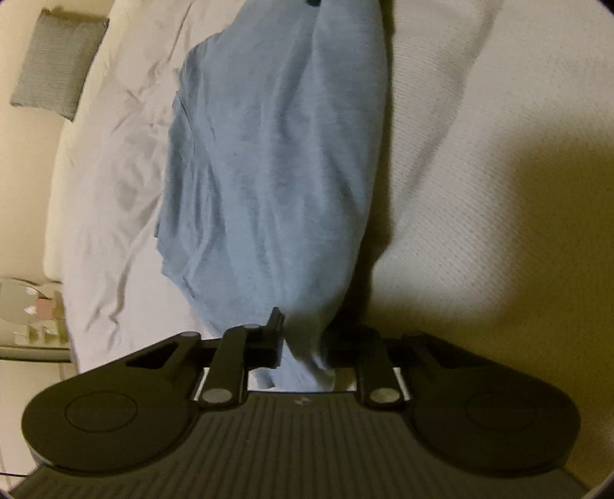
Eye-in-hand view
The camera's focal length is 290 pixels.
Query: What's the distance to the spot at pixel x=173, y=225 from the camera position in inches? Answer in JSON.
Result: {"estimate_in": 9.5}
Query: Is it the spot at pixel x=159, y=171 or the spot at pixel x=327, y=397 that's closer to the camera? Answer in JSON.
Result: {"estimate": "spot at pixel x=327, y=397"}
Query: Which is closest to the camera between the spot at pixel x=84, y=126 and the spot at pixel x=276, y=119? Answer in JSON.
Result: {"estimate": "spot at pixel x=276, y=119"}
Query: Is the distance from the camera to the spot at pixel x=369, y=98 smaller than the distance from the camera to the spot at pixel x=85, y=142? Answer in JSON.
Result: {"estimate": true}
